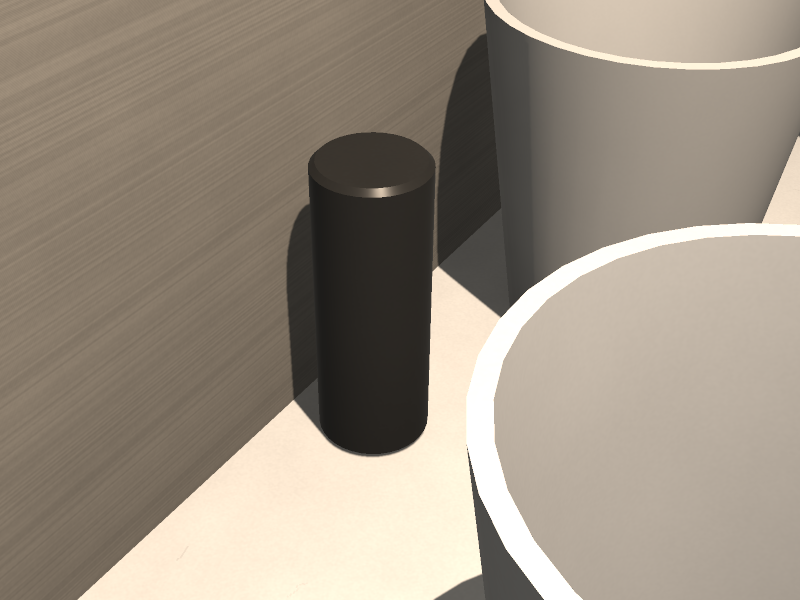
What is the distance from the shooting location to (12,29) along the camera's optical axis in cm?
15.9

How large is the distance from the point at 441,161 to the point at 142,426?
115 millimetres

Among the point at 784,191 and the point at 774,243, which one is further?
the point at 784,191

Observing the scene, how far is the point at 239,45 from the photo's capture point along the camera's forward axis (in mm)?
204

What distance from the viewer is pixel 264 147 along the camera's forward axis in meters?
0.221

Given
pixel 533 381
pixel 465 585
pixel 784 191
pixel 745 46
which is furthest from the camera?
pixel 784 191

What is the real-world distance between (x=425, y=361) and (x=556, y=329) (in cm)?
10.3

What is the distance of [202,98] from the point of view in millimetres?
200

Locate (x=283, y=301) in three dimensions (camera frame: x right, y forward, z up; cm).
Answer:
(-2.6, 24.7, 0.0)

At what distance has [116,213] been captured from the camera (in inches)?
7.49

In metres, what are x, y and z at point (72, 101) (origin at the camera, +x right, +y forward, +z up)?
(-0.051, 0.173, 0.031)

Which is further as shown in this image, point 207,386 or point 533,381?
point 207,386

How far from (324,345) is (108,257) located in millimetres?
59

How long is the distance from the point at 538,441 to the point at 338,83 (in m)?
0.117

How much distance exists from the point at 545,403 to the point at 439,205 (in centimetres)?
16.1

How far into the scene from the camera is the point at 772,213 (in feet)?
1.105

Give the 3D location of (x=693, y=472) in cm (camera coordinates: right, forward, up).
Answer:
(4.5, 16.8, -2.6)

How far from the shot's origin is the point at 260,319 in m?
0.241

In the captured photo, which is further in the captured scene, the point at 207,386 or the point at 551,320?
the point at 207,386

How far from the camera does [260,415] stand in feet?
0.835

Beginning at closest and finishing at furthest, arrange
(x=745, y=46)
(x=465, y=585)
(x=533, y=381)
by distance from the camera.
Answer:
1. (x=533, y=381)
2. (x=465, y=585)
3. (x=745, y=46)

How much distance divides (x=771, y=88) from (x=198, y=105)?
113 mm

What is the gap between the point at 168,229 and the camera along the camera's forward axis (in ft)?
0.668
